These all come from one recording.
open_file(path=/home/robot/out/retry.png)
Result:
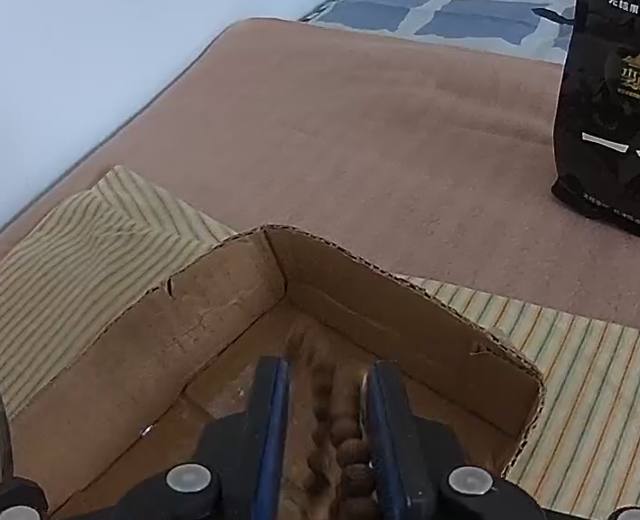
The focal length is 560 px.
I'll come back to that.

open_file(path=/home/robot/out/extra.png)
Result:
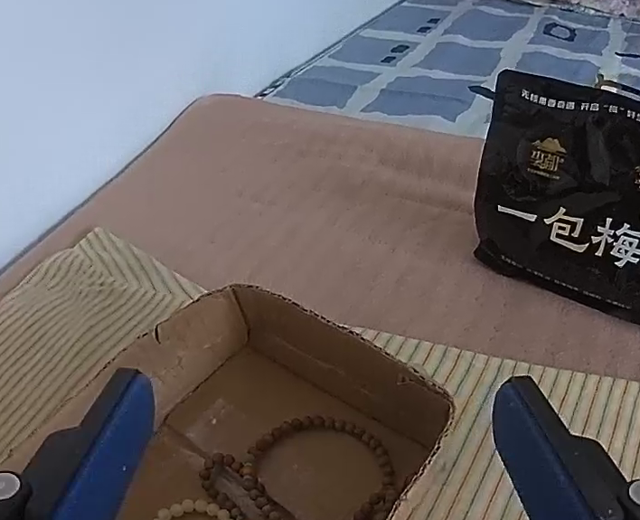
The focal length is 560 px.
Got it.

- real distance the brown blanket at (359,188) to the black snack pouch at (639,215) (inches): 10.2
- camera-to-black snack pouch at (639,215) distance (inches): 13.1
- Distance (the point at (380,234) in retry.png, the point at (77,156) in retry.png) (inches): 12.3
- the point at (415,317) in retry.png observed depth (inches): 9.5
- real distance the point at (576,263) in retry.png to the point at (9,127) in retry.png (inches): 17.8
